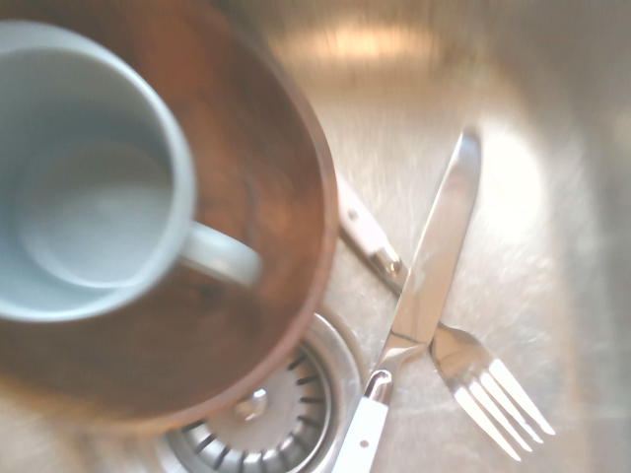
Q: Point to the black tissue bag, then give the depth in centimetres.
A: I can't find the black tissue bag in this picture.
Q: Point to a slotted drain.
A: [267, 424]
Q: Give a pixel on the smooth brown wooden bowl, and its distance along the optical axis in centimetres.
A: [267, 187], 27cm
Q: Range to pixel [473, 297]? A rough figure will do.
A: 29cm
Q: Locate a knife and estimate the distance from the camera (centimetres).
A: [425, 291], 29cm
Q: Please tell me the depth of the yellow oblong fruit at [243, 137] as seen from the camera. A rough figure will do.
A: This photo doesn't show any yellow oblong fruit.
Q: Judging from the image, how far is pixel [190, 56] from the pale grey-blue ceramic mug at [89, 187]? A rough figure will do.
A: 7cm
